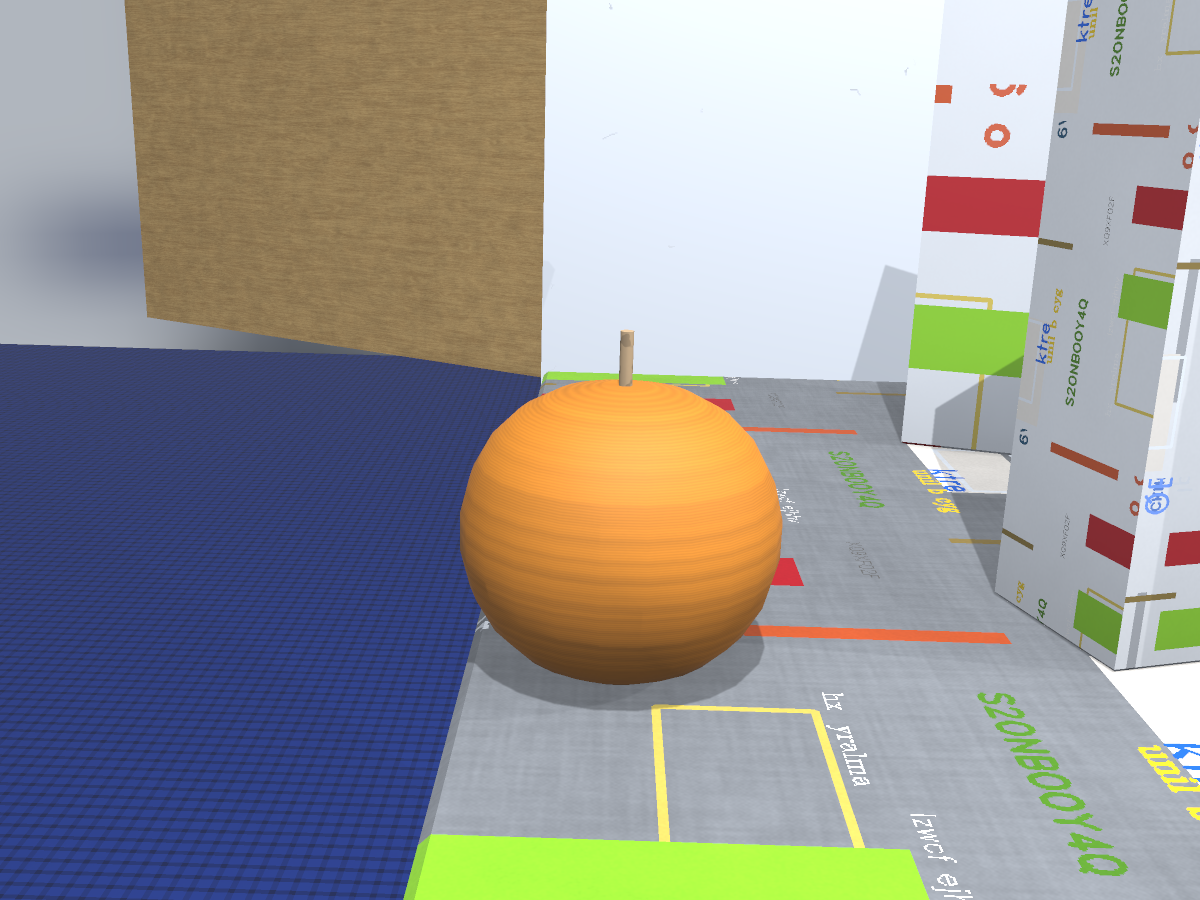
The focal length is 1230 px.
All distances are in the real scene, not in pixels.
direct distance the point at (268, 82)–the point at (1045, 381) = 4.91 m
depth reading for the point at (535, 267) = 4.34 m
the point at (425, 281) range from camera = 4.59 m
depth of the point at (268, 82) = 4.75 m
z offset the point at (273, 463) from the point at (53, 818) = 1.64 m
